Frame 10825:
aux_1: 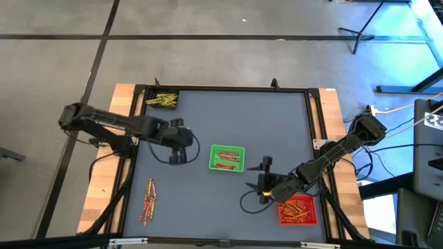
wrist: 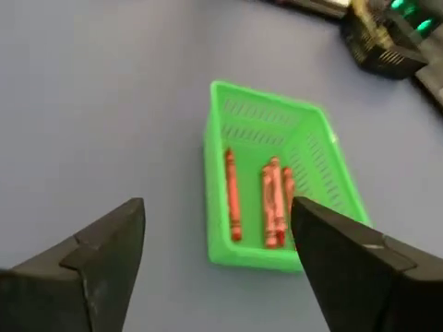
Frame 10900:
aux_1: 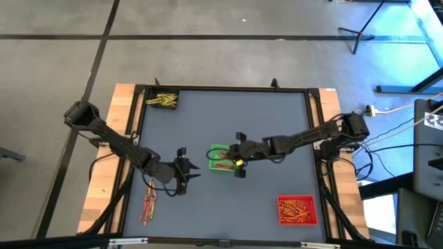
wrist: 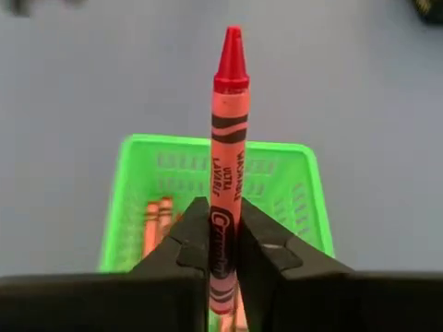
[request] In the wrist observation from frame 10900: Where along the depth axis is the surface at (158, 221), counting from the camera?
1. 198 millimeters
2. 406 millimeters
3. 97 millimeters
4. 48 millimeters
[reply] 1
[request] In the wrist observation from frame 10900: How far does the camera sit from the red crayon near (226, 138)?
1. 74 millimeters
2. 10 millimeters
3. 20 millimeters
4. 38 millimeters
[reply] 1
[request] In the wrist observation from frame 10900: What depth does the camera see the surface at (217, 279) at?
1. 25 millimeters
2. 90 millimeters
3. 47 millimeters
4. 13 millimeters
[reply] 2
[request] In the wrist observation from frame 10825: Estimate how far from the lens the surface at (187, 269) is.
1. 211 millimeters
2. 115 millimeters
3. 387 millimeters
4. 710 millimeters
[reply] 1
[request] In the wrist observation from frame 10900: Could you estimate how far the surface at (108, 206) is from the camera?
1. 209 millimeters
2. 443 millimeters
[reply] 1
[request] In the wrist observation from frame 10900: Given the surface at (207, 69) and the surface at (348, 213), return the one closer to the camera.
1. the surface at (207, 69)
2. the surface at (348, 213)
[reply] 2
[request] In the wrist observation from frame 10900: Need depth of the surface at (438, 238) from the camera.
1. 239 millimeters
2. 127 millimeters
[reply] 1
